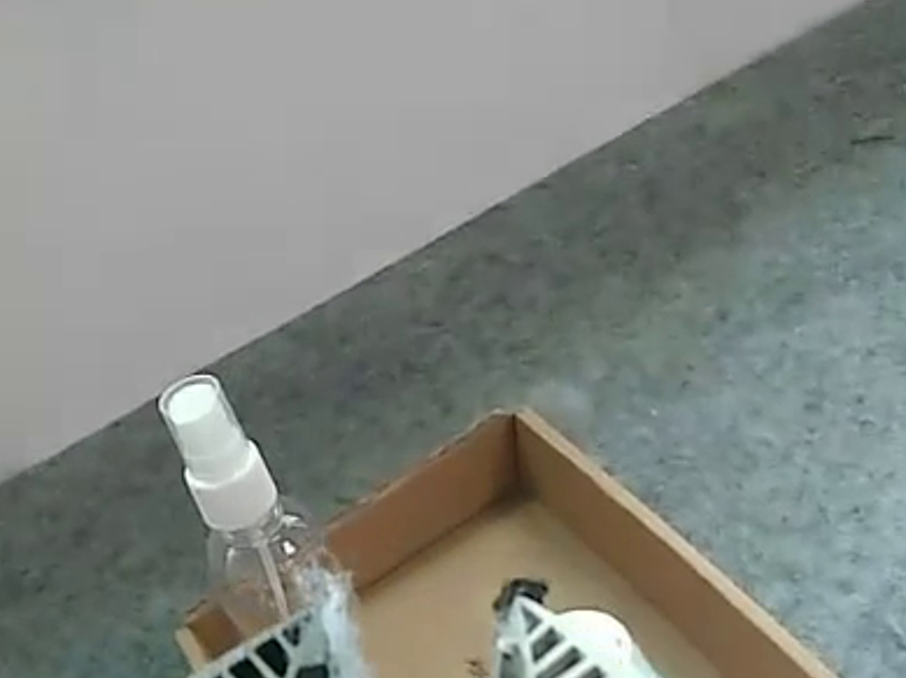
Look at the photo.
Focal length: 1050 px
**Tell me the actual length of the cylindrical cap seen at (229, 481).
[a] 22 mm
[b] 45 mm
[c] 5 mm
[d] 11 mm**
[b]

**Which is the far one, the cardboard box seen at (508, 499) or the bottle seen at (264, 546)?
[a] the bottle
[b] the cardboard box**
[b]

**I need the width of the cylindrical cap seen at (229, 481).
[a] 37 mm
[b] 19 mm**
[b]

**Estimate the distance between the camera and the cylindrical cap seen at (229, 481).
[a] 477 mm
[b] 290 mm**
[b]

